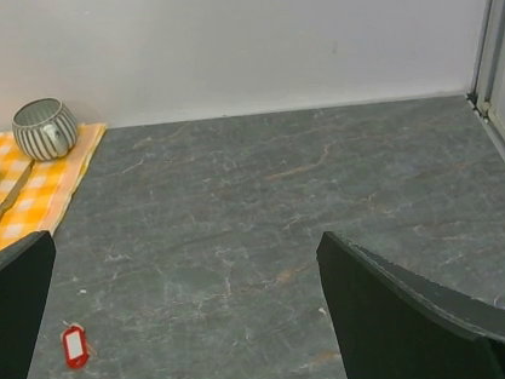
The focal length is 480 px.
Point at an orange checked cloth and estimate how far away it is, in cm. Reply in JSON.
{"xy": [45, 195], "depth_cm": 70.0}
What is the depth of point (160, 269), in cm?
54.9
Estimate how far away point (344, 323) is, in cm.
12.7
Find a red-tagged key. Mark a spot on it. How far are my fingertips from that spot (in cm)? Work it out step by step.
Where the fingertips would meet: pixel (184, 241), depth: about 14.9 cm
Red-tagged key: pixel (73, 338), depth: about 49.3 cm
Ahead = object depth - fingertip depth = 49.3 - 14.9 = 34.4 cm
Right of the fingertips: about -12.1 cm
Down from the fingertips: about 14.9 cm
Distance = sqrt(ahead^2 + right^2 + down^2) = sqrt(34.4^2 + (-12.1)^2 + 14.9^2) = 39.4 cm
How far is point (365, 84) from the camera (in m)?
0.745
